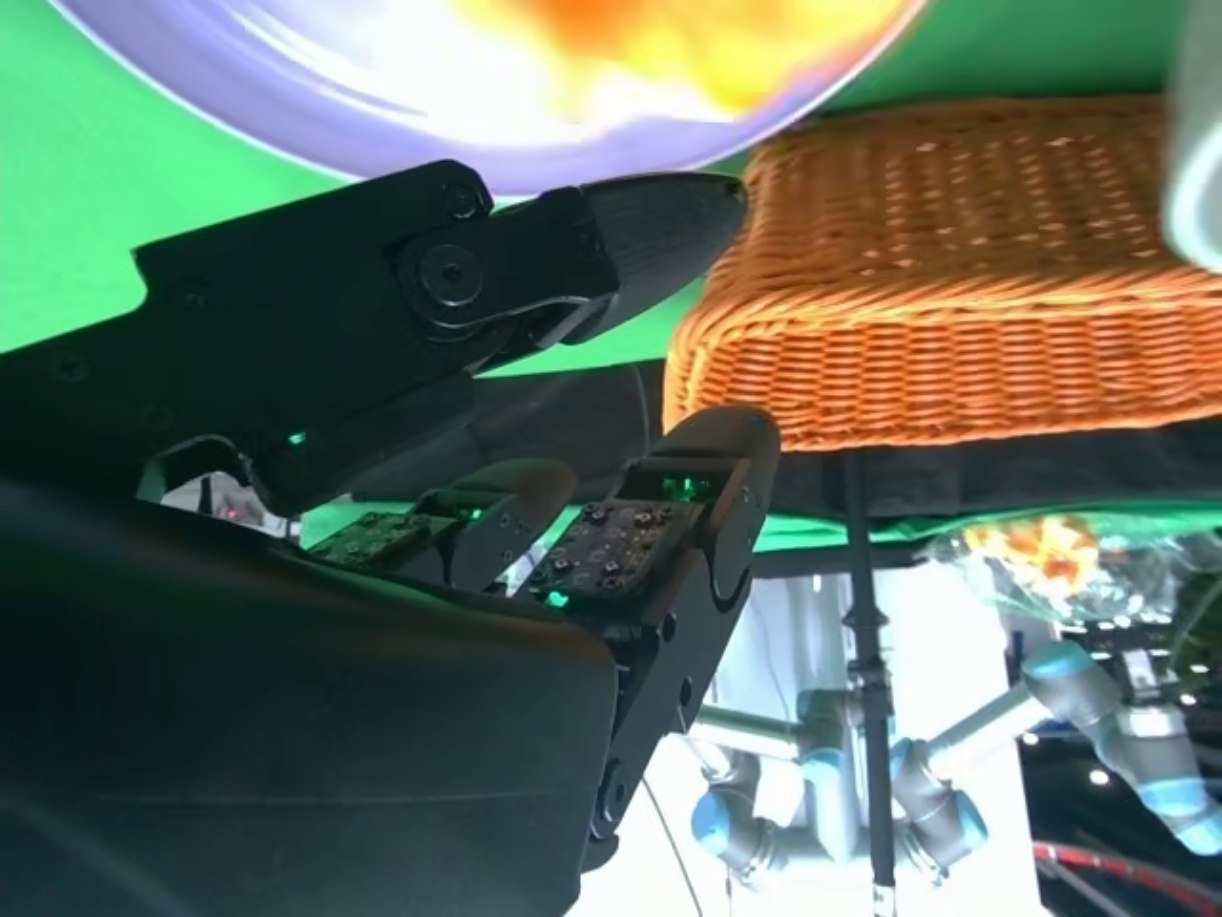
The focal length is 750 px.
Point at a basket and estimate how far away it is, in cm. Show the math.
Pixel: (938, 287)
Edges: (704, 287), (1175, 259)
Apparent size = √((1175 - 704)² + (287 - 259)²) = 472 px
True size ≈ 13.3 cm
Depth = focal length · true size / apparent size = 750 · 13.3 / 472 = 21.1 cm
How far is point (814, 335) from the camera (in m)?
0.366
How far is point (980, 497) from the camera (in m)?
0.833
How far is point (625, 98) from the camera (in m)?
0.231
